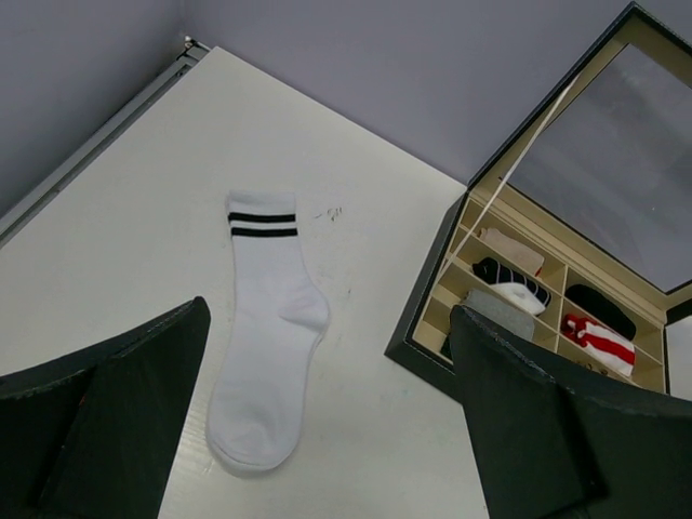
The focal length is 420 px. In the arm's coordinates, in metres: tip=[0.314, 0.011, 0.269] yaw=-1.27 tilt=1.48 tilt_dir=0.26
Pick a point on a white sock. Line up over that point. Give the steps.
White sock: pixel (282, 310)
Spot straight below the gripper: (219, 440)
Error right in the image ≈ 0.041 m
Error up in the image ≈ 0.125 m
Image right, in the arm's axes = (cos(yaw), sin(yaw)) = (cos(-1.27), sin(-1.27)) = (0.296, -0.955)
Image up, in the arm's axes = (-sin(yaw), cos(yaw)) = (0.955, 0.296)
Move = error right * image right + error up * image up = 0.041 * (0.296, -0.955) + 0.125 * (0.955, 0.296) = (0.132, -0.002) m
Goal = tip + move = (0.314, 0.011) + (0.132, -0.002) = (0.446, 0.009) m
Length of the move = sqrt(0.132^2 + (-0.002)^2) = 0.132 m
Lined up to begin with (within 0.02 m)? 0.132 >= 0.02, so no
